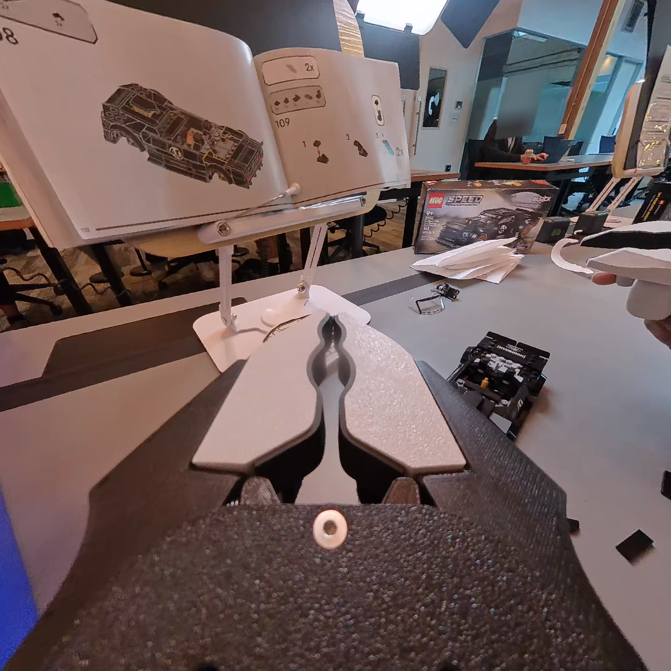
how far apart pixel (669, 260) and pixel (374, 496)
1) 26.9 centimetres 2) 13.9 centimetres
1

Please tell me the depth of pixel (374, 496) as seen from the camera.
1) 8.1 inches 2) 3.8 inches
1

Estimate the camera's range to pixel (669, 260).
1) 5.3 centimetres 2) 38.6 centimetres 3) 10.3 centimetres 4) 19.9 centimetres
4

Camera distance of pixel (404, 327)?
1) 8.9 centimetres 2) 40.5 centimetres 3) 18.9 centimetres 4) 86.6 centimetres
2

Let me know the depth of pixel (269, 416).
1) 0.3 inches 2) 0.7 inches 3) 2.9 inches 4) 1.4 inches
3

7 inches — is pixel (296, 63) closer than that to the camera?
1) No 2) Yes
1

